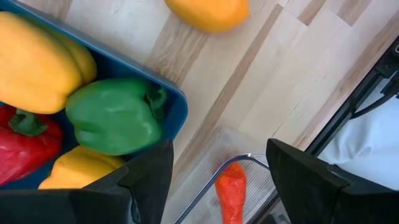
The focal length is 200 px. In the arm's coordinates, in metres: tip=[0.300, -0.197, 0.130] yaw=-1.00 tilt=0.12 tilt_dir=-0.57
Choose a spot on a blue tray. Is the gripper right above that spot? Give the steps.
Blue tray: pixel (177, 115)
Spot straight below the gripper: (198, 96)
Offset right in the image ≈ -0.023 m
Offset up in the image ≈ -0.005 m
Image right, in the arm's axes = (cos(yaw), sin(yaw)) = (cos(-1.00), sin(-1.00)) = (0.540, -0.841)
Image up, in the arm's axes = (-sin(yaw), cos(yaw)) = (0.841, 0.540)
Move = offset right * image right + offset up * image up = -0.023 * (0.540, -0.841) + (-0.005) * (0.841, 0.540) = (-0.017, 0.017) m
Goal = tip + move = (0.300, -0.197) + (-0.017, 0.017) = (0.283, -0.180) m
Distance to move = sqrt((-0.017)^2 + 0.017^2) = 0.024 m
Lined up (within 0.02 m)? 0.024 >= 0.02, so no
